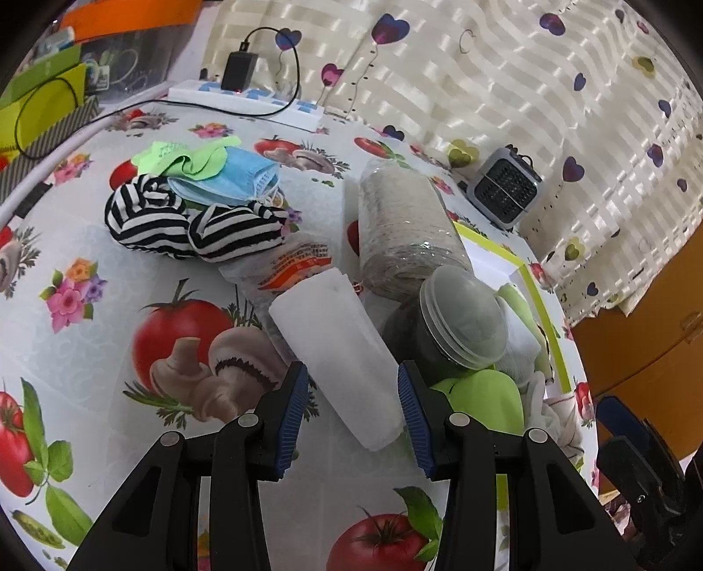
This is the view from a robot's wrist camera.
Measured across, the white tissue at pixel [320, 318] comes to 1.7 in.
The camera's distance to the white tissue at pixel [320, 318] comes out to 5.8 in.
